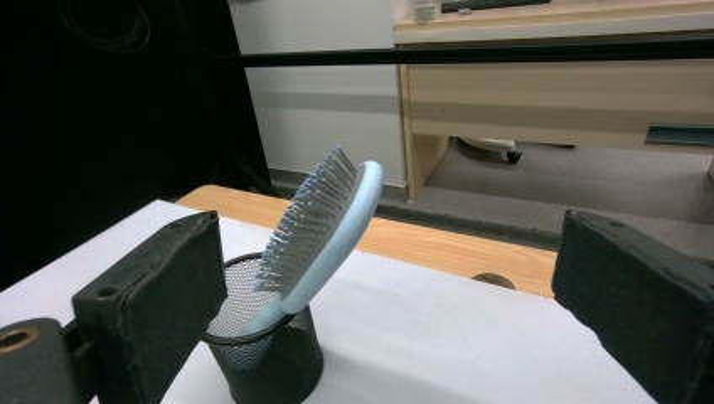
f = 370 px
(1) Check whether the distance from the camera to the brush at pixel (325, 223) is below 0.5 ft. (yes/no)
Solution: no
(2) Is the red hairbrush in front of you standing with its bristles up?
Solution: The hairbrush is light blue, not red, and its bristle end is up.
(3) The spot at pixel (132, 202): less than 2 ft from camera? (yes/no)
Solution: no
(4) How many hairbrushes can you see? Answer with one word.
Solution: One
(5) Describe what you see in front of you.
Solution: A light blue hairbrush rests in a black mesh holder on a white surface, between the two dark fingers of my gripper. Beyond it are a strip of wooden tabletop, a dark horizontal bar and a pale wooden desk on a grey floor. The left side of the background is mostly black.
